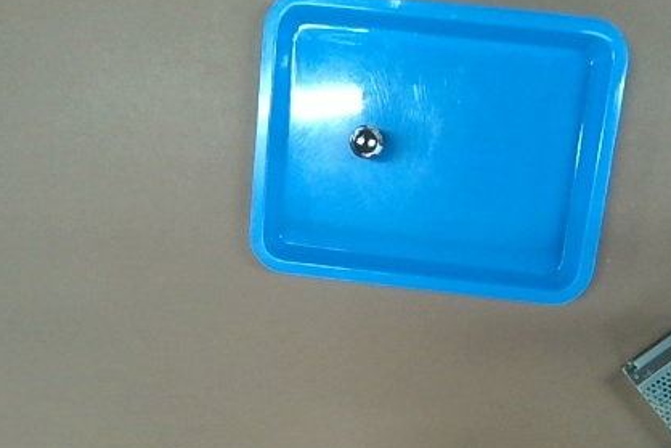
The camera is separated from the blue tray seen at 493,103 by 598 millimetres.
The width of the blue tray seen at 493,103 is 332 millimetres.
